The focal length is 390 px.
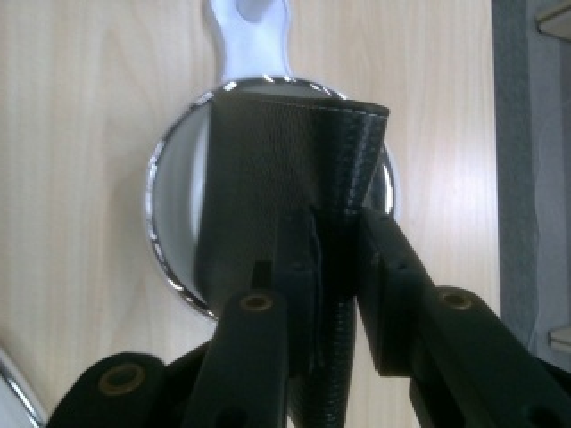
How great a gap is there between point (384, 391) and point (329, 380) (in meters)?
0.266

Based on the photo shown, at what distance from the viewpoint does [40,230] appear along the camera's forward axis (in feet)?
0.746

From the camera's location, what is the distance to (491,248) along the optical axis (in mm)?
394

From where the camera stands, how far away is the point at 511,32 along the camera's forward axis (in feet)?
4.553

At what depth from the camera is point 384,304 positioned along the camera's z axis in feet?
0.248

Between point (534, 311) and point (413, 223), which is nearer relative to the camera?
point (413, 223)

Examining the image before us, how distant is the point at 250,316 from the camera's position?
6.7 cm

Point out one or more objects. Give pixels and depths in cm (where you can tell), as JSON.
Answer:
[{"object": "wallet", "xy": [293, 188], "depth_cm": 11.8}, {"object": "shiny bowl", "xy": [172, 191]}]

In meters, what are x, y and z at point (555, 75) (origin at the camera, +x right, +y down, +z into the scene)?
(1.071, -0.548, 1.495)

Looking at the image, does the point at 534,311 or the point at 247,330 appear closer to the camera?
the point at 247,330

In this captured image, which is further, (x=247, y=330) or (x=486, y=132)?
(x=486, y=132)

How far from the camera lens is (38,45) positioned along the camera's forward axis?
0.742 feet

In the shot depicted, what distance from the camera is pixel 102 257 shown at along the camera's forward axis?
0.790 ft

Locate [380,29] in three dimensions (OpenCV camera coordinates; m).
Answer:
(0.082, -0.157, 0.327)

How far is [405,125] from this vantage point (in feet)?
1.115

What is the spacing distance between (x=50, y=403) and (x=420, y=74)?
14.61 inches

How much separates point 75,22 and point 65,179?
0.094 m

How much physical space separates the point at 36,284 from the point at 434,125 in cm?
33.2
